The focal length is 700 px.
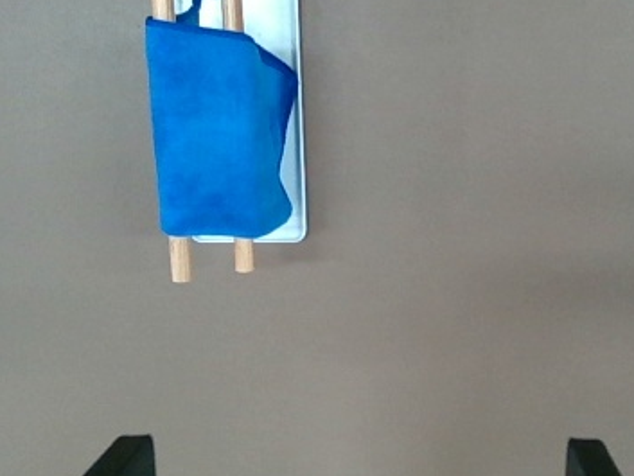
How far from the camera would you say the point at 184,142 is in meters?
0.51

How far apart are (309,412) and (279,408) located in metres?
0.03

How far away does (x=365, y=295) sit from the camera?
0.65m

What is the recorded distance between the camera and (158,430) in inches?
27.92

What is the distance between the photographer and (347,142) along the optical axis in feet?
2.04

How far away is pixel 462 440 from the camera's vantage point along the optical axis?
0.66m

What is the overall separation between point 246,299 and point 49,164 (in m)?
0.22

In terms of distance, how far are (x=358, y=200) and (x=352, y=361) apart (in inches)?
6.09

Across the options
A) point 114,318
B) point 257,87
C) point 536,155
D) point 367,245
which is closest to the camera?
point 257,87

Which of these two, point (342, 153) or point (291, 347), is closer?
point (342, 153)

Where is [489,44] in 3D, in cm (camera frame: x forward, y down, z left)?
(58.2, -16.7, -14.9)

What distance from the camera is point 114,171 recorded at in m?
0.66

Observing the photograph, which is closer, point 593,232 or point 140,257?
point 593,232

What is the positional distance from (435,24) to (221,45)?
0.641ft

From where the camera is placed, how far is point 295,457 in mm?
693

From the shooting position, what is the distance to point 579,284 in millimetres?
612

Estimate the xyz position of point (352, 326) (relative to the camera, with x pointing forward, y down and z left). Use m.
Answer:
(0.655, 0.082, -0.035)

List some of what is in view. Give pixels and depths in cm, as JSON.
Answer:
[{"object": "rods", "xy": [176, 263], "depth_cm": 53.2}, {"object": "towel", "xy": [221, 132], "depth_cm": 51.3}]
